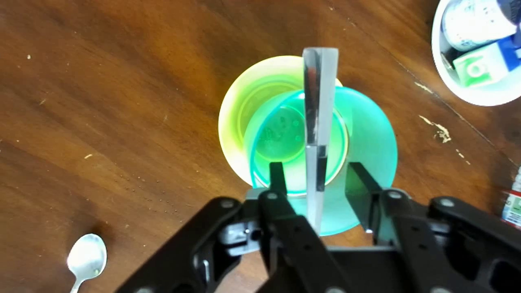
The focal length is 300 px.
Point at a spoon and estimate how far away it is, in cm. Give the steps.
Pixel: (86, 257)
Edges: (67, 265), (106, 260)
Size in the image = √((106 - 67)² + (265 - 260)²) = 39 px
True size ≈ 4.0 cm
Distance = focal length × true size / size in the image = 300 × 4.0 / 39 = 30.8 cm
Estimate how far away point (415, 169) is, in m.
0.341
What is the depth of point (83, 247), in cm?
29.0
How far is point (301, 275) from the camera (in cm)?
7.5
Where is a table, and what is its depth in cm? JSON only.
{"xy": [142, 122], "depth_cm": 28.7}
